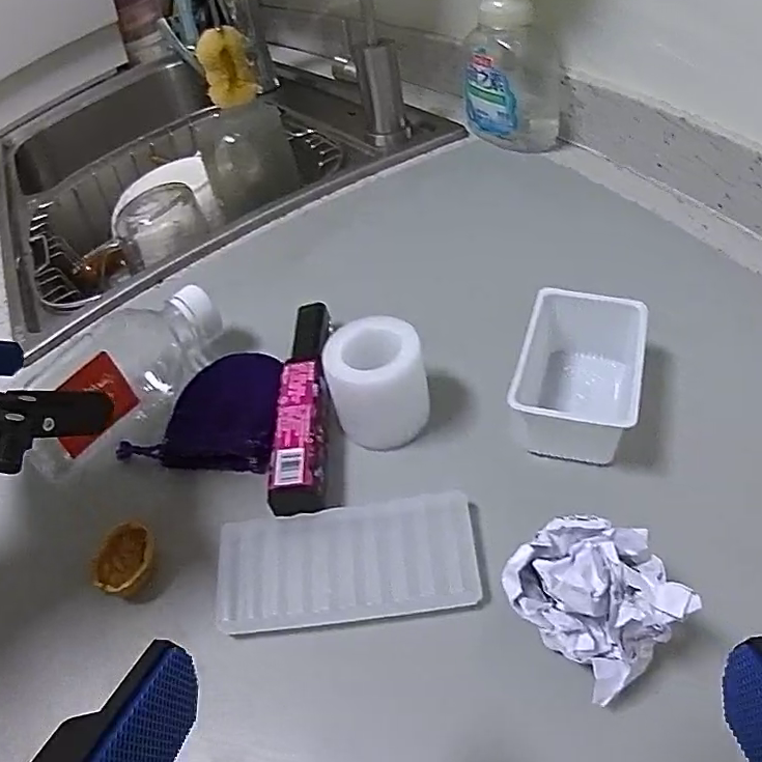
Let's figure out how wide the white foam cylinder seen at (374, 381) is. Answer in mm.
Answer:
~42 millimeters
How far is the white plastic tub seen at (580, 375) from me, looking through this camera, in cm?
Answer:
~31.0 centimeters
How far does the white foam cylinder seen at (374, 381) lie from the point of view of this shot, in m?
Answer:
~0.260 meters
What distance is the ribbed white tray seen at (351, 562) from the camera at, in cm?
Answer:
~25.1 centimeters
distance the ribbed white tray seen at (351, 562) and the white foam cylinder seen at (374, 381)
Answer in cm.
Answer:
~7.5 centimeters
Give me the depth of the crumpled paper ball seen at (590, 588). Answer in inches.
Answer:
~7.8 inches
